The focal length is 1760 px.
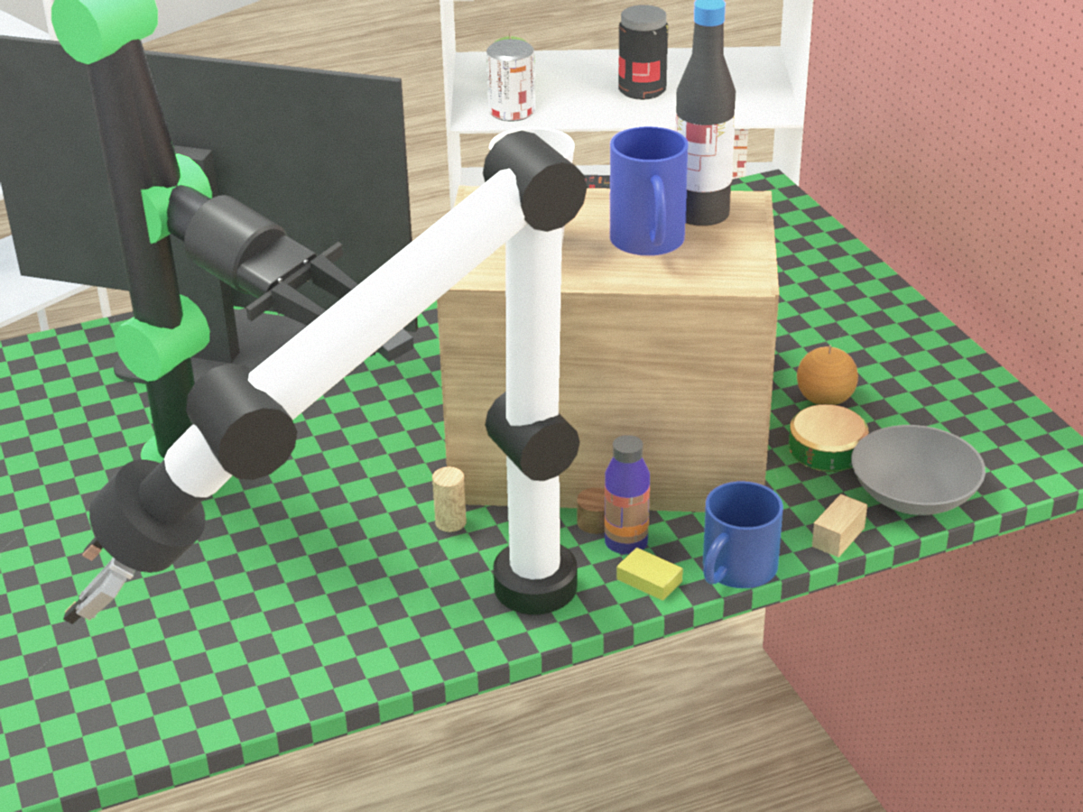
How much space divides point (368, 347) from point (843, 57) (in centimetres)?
115.8

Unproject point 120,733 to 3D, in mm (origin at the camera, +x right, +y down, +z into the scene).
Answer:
(-387, 302, 1622)

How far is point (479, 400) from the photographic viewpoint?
1807 millimetres

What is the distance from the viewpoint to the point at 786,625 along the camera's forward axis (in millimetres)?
2950

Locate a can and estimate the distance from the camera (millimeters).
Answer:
(826,437), 1918 millimeters

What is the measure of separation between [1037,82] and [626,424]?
0.617m

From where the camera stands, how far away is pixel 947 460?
75.19 inches

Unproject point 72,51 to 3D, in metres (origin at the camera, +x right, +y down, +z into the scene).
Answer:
(-0.433, -0.327, 1.630)

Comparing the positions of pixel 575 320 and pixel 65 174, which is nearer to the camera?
pixel 575 320

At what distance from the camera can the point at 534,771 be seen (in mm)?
2842

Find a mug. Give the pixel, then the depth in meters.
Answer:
(741, 546), 1.740 meters

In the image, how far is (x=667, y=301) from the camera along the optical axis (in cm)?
172.2

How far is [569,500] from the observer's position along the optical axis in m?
1.875

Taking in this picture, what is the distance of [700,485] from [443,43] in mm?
1079

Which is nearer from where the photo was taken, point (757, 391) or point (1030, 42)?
point (757, 391)

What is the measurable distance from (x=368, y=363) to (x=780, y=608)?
43.81 inches

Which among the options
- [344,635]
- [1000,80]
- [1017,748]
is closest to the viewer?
[344,635]

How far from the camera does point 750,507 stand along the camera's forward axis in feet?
5.915

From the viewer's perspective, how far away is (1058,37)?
1909 millimetres
